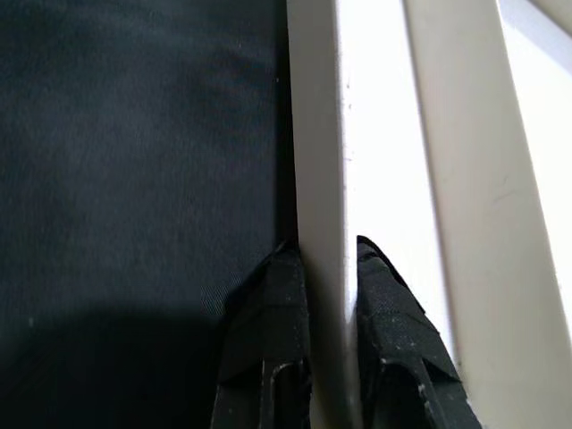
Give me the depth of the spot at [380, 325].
6.4 cm.
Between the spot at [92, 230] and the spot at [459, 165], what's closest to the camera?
The spot at [92, 230].
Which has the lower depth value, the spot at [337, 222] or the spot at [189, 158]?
The spot at [337, 222].
